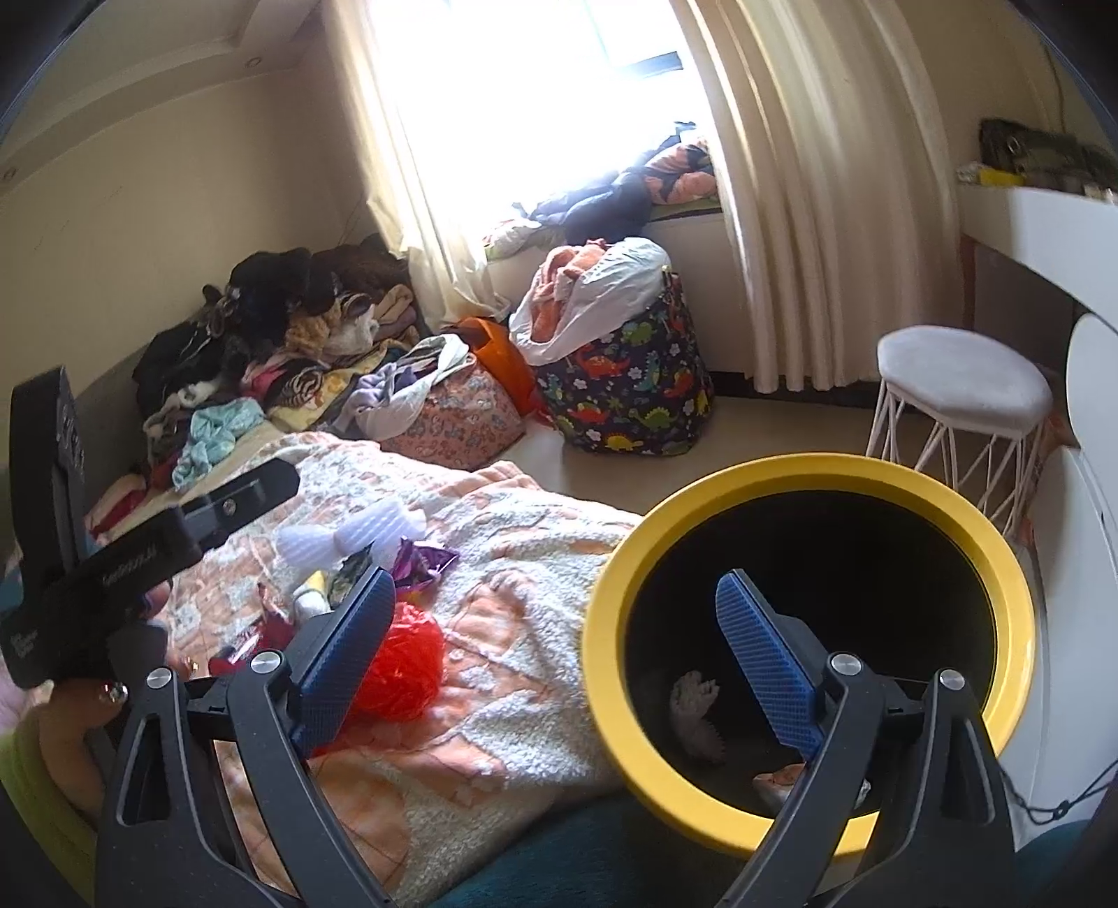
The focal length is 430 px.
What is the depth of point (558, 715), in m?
0.210
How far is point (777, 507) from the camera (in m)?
0.283
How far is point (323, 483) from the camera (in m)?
0.514
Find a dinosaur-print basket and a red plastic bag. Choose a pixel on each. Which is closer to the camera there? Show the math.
Dinosaur-print basket: pixel (634, 389), depth ≈ 111.0 cm
Red plastic bag: pixel (402, 679), depth ≈ 20.0 cm
Compare the depths: 20.0 < 111.0
Closer to the camera: red plastic bag
